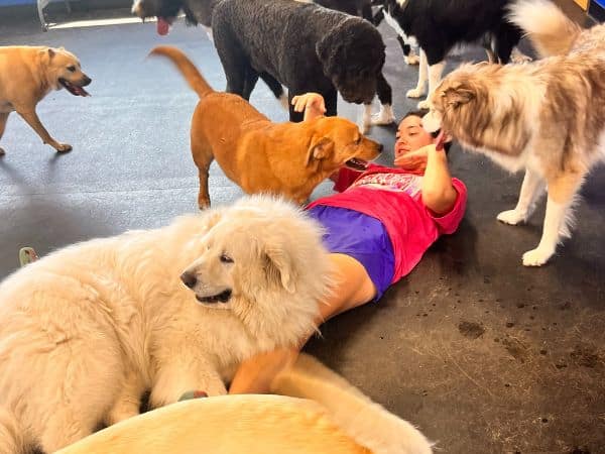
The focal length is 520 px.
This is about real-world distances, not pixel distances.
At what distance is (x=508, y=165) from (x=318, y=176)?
759 mm

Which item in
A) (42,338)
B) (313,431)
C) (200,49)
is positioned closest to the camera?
(313,431)

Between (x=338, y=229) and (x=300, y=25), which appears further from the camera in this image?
(x=300, y=25)

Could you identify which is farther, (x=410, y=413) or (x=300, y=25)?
(x=300, y=25)

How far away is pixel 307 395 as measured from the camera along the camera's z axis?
1480 millimetres

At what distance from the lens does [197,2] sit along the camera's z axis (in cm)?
363

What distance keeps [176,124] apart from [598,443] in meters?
3.13

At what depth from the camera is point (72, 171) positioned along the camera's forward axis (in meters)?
3.25

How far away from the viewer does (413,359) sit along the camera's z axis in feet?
5.72

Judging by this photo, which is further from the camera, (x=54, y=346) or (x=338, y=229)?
(x=338, y=229)

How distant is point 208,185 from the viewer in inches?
112

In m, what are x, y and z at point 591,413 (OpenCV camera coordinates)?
(0.84, 0.54, 1.51)

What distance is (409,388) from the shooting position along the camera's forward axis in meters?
1.64

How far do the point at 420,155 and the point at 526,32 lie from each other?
1055 millimetres

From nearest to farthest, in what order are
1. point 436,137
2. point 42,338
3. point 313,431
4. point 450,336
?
point 313,431, point 42,338, point 450,336, point 436,137

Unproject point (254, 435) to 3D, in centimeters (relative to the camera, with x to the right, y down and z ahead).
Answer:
(-7, 30, 74)

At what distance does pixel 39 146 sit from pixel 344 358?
9.47ft

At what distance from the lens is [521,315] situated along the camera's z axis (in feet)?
6.10

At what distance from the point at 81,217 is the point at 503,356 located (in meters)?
2.16

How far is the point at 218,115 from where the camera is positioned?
2.35m

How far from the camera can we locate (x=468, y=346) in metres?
1.77

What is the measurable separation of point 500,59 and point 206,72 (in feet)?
7.93

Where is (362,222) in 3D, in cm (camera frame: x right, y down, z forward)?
(24, -2, 203)
